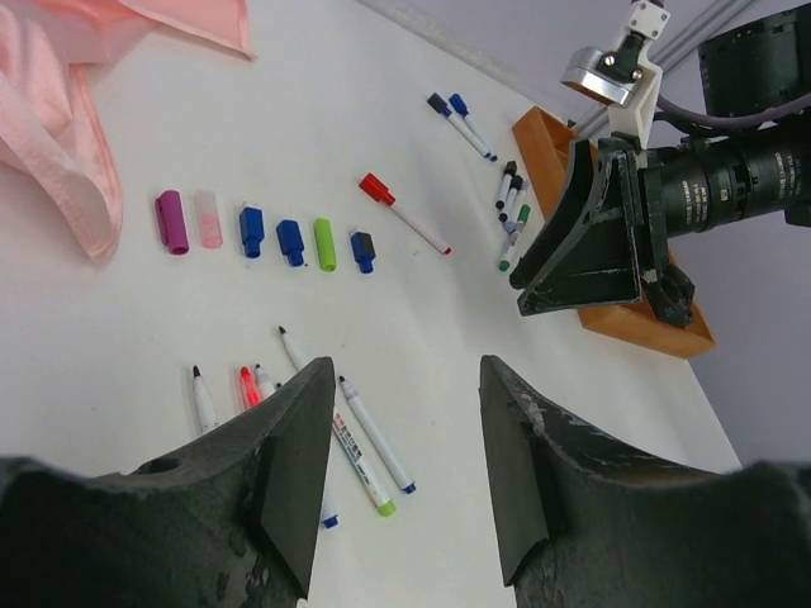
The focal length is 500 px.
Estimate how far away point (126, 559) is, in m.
0.046
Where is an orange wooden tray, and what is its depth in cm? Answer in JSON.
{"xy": [541, 136], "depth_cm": 69.2}
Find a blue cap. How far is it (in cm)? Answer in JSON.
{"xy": [251, 227], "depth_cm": 33.0}
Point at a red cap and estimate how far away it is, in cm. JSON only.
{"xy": [373, 186], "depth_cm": 44.1}
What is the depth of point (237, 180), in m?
0.357
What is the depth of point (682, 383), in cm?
68.1
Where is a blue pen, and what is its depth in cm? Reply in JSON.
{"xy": [458, 101], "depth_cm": 64.9}
